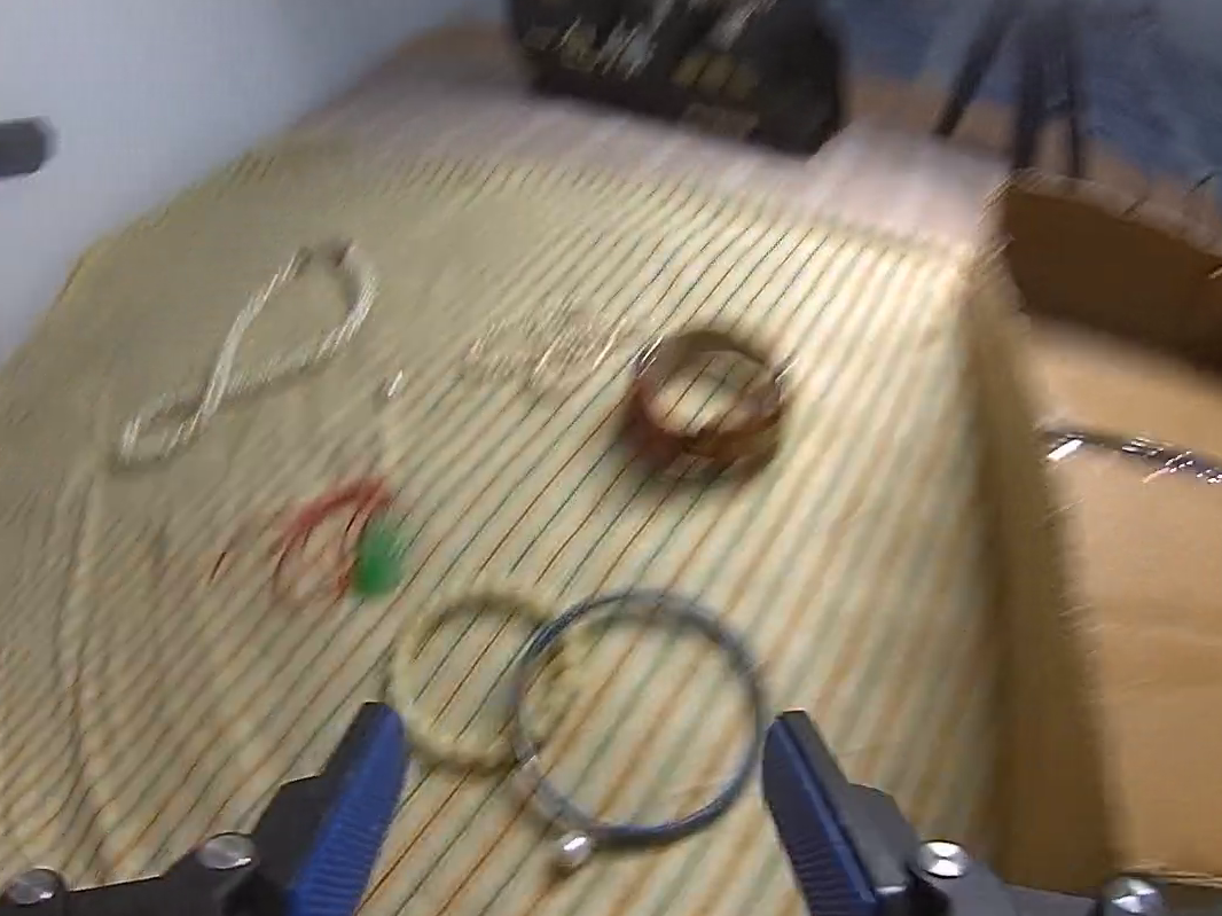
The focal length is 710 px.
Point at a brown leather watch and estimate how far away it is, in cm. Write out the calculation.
Position in the image: (734, 444)
Opposite edges: (628, 389), (785, 412)
Apparent span = sqrt((785 - 628)**2 + (412 - 389)**2) = 159 px
Actual span ~ 5.3 cm
Distance from the camera = focal length * actual span / apparent span = 710 * 5.3 / 159 = 23.7 cm
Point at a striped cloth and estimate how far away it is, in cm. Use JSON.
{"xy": [85, 682], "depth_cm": 21.6}
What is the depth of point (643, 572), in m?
0.213
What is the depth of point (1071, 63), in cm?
26.5
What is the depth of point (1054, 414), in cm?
22.0
